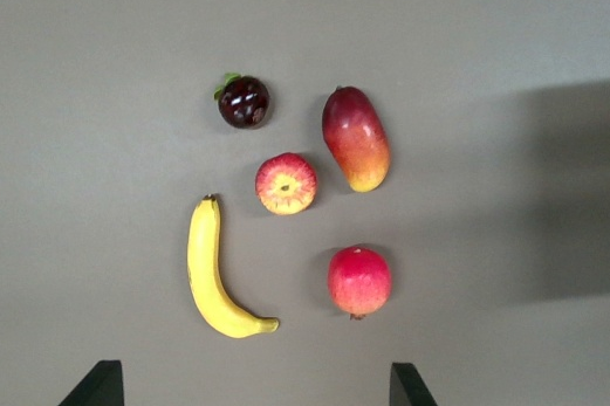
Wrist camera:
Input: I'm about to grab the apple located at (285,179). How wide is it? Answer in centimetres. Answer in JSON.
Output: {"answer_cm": 7.1}
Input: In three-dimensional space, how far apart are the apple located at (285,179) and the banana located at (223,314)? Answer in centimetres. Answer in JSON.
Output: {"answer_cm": 19.0}
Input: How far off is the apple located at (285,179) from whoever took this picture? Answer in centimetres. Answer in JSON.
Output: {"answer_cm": 51.3}
